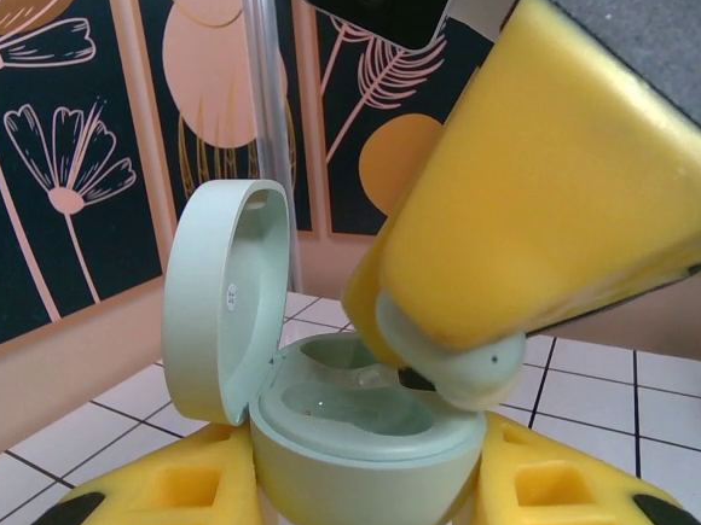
> As seen in the photo, which lies farther from the camera: the lid @ (215,297) or pixel (75,3)?
Pixel (75,3) is the farther one.
> Pixel (10,410) vs pixel (242,205): is the first one farther from the camera? Reply YES or NO.
YES
> is the camera less than 80 mm away from the pale mint bud @ (481,373)
Reply YES or NO.
YES
> Say the depth of pixel (592,325). Measure in mm.
That's 720 mm.
